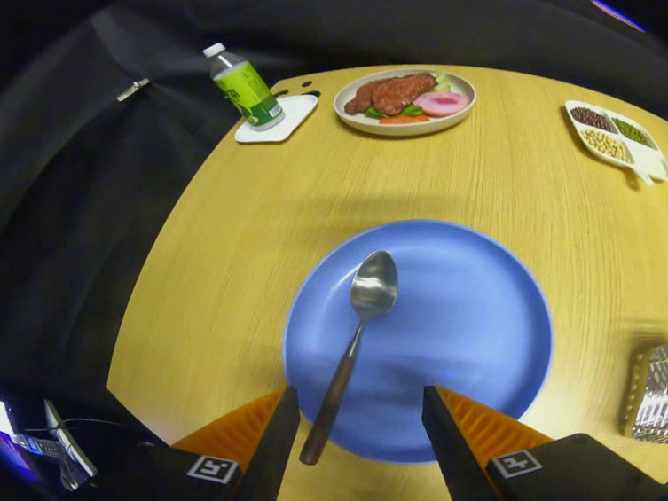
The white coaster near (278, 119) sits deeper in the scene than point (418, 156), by 0.14 m.
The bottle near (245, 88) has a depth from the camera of 0.37 m.
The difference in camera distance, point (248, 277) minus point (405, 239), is 0.06 m.
